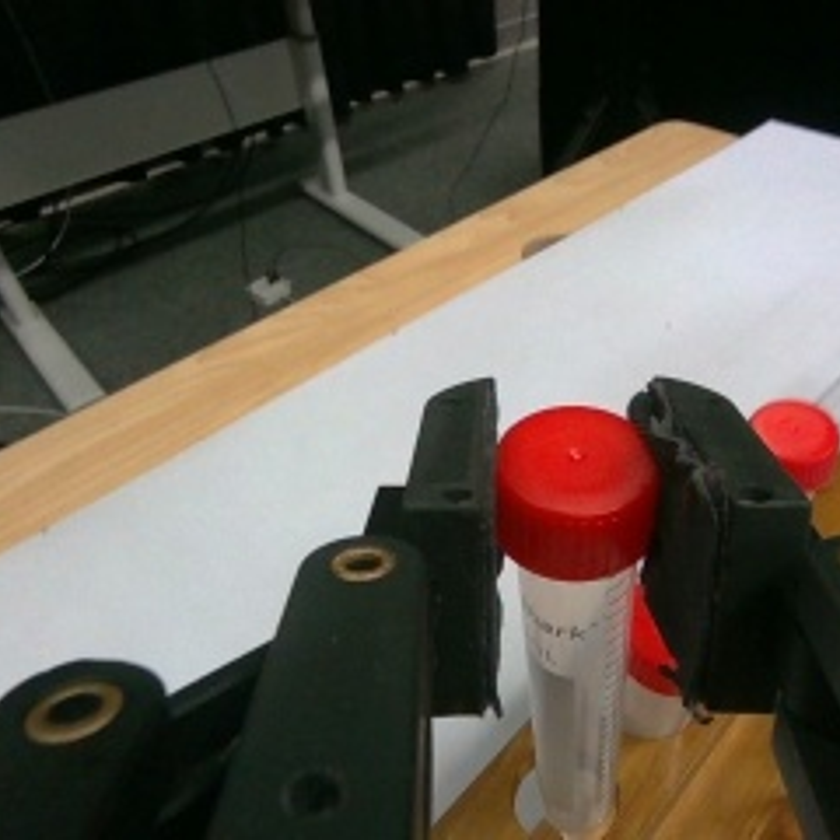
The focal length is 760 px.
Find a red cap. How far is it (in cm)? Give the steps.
Pixel: (575, 467)
Opposite edges: (577, 407), (577, 579)
Size in the image = 579 - 407 = 172 px
Physical size ~ 1.9 cm
Depth = focal length * physical size / size in the image = 760 * 1.9 / 172 = 8.4 cm
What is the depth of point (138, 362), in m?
1.472
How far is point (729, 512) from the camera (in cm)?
7.1
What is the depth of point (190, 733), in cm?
6.4
